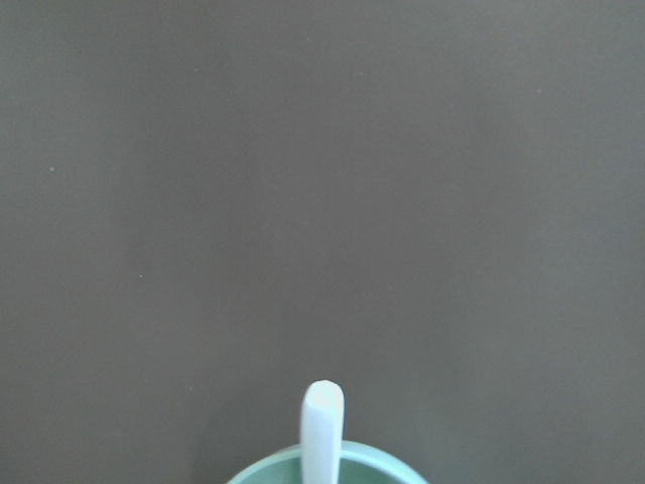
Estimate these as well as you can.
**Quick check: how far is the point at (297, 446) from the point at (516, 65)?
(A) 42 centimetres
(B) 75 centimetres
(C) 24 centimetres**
C

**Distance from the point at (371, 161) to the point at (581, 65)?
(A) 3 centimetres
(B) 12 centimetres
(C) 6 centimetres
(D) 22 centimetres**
B

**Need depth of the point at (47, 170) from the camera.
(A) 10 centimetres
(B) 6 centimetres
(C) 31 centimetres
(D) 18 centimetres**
C

